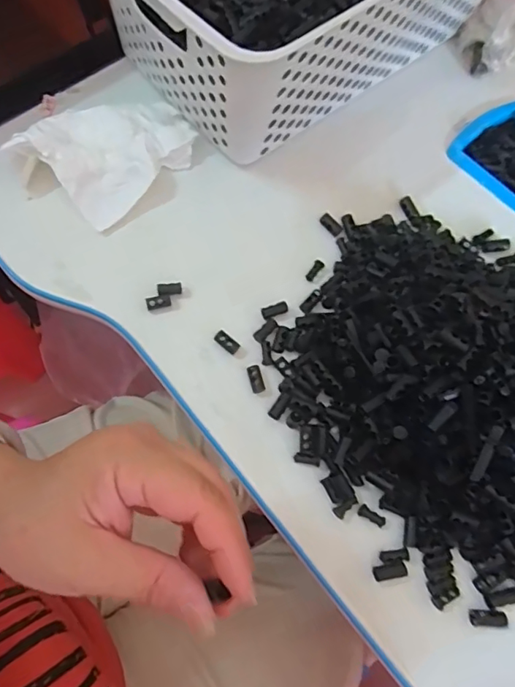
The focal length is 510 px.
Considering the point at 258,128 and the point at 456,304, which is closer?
the point at 456,304

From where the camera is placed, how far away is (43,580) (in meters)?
0.190

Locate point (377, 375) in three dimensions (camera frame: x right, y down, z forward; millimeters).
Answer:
(72, 20, 330)

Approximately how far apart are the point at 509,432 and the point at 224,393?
0.553 feet

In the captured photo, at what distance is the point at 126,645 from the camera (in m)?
0.427

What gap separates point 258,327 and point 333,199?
0.123 m

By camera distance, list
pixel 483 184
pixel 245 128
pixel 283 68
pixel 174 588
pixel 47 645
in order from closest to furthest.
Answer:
pixel 174 588 → pixel 47 645 → pixel 283 68 → pixel 245 128 → pixel 483 184

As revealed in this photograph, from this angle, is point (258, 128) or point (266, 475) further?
point (258, 128)

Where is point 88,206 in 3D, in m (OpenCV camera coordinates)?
(-0.132, -0.106, 0.378)

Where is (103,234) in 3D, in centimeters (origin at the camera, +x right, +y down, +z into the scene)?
(-12.0, -8.4, 37.7)

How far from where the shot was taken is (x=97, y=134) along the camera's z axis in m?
0.392

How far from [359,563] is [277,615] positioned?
143 mm

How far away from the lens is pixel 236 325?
1.185 ft

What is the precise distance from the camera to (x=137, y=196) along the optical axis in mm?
388

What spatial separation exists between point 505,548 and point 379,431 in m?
0.094

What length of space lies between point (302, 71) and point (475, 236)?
17.8 cm

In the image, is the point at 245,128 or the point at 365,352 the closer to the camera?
the point at 365,352

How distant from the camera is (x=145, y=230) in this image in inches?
15.06

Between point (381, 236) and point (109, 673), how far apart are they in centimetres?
33.9

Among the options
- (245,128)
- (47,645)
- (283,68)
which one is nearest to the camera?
(47,645)

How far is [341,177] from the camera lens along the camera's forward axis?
16.34 inches

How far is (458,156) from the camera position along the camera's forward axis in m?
0.441

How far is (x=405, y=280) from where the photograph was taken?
1.173 feet
